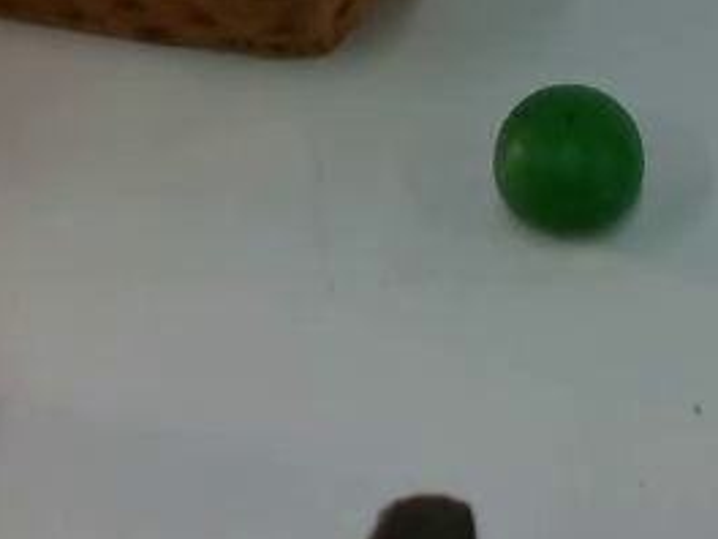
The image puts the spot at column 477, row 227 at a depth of 0.483 metres.
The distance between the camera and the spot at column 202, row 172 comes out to 0.512 metres.
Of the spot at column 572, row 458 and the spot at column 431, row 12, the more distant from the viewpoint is the spot at column 431, row 12.
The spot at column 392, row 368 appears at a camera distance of 0.458 metres.
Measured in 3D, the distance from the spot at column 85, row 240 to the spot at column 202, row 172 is 0.040 metres.
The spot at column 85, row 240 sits 0.503 metres from the camera.
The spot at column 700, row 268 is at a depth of 0.462 metres.
